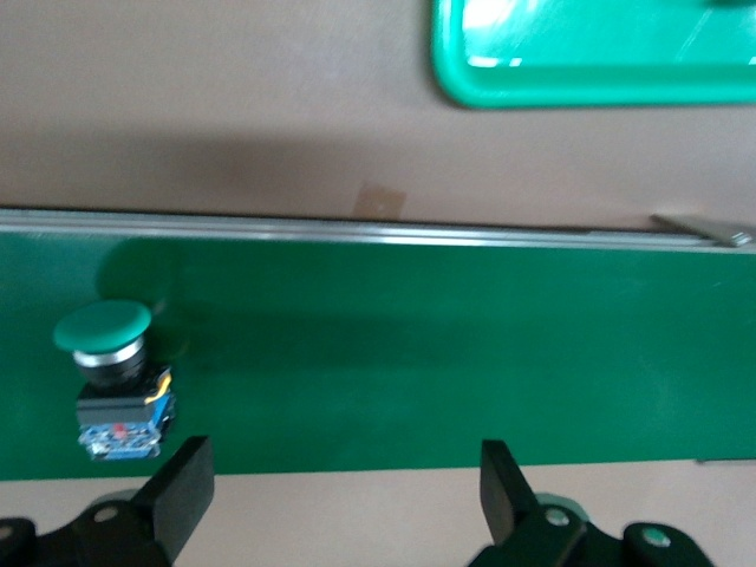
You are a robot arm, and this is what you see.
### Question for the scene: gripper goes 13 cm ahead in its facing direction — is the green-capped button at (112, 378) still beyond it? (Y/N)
N

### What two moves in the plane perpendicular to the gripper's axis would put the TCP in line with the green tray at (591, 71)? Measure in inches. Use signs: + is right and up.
(5.3, 6.7)

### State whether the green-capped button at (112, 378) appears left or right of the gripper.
left

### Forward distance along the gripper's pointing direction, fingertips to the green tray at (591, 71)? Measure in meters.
0.118

